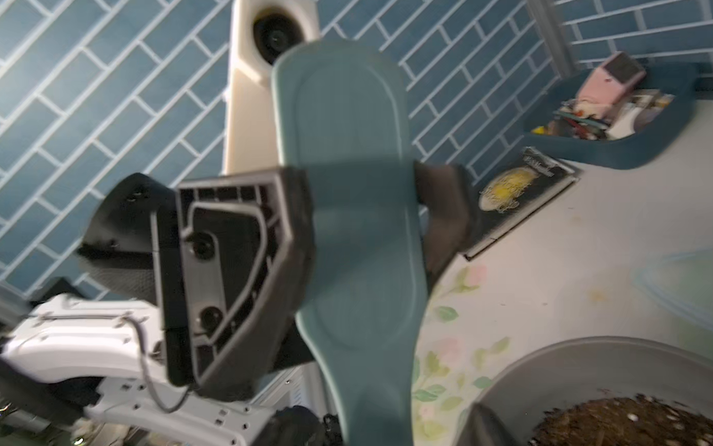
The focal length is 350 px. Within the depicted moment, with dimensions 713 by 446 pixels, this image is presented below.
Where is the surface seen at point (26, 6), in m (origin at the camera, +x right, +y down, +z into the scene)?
(-0.447, -0.274, 0.489)

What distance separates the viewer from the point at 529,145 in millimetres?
680

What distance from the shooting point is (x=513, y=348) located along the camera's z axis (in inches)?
17.54

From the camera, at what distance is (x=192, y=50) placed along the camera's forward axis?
0.552 metres

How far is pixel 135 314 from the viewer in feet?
1.084

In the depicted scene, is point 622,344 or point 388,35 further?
point 388,35

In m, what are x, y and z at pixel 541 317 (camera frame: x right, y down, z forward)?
(0.244, 0.116, 0.447)

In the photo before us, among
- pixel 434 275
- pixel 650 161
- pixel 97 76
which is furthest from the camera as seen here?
pixel 97 76

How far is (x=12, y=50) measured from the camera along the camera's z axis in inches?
19.70

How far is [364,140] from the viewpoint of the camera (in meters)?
0.103

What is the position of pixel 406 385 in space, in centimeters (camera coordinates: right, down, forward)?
(1.5, 4.5, 10.2)

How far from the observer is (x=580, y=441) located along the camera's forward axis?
273 mm

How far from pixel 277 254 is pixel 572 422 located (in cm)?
31.6

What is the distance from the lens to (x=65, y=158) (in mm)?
558

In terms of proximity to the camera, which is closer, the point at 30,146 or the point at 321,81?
the point at 321,81

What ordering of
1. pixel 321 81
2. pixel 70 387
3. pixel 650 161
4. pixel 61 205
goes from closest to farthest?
pixel 321 81 < pixel 70 387 < pixel 650 161 < pixel 61 205

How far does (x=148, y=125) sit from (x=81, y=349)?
367mm

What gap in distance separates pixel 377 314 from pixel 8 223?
2.390ft

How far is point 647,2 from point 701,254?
0.405 m

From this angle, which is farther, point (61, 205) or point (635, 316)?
point (61, 205)

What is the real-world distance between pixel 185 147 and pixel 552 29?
716 millimetres

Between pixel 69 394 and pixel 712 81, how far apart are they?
937 mm

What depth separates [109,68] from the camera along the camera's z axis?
53.3 centimetres
